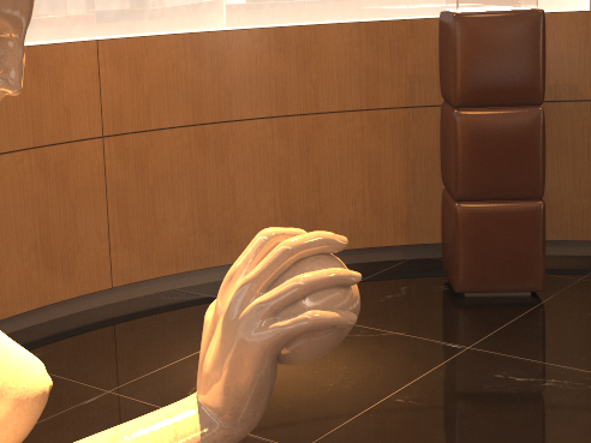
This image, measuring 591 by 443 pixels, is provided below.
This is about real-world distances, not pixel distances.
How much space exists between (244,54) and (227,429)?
5244 mm

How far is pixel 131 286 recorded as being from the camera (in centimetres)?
590

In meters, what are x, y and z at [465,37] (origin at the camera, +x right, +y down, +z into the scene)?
(0.85, -0.93, 5.47)

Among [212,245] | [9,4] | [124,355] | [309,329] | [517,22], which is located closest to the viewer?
[309,329]

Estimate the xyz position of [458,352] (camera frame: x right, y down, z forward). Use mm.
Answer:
(727, 587, 4999)

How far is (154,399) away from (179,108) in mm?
1926

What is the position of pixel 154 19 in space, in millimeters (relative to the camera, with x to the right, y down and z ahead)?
(-758, -1090, 5662)

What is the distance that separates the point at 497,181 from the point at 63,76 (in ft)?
7.54

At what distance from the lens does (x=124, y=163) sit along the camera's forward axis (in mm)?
5684

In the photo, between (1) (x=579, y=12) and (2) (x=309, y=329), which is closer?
(2) (x=309, y=329)

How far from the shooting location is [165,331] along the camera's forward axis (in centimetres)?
534

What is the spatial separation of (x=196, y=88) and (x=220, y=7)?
47cm

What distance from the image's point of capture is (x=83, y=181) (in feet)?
18.1

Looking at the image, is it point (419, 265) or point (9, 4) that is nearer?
point (9, 4)

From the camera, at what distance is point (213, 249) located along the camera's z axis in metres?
6.11

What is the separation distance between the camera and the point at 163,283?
19.8ft

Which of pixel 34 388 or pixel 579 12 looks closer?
pixel 34 388

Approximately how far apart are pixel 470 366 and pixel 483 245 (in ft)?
3.43

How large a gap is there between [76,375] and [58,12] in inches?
72.3

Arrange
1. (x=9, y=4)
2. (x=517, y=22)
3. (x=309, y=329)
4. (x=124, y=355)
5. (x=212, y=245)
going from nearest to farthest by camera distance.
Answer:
1. (x=309, y=329)
2. (x=9, y=4)
3. (x=124, y=355)
4. (x=517, y=22)
5. (x=212, y=245)

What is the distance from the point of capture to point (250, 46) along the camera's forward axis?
19.7 ft

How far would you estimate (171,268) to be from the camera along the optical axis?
5977 millimetres

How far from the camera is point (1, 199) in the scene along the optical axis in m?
5.14
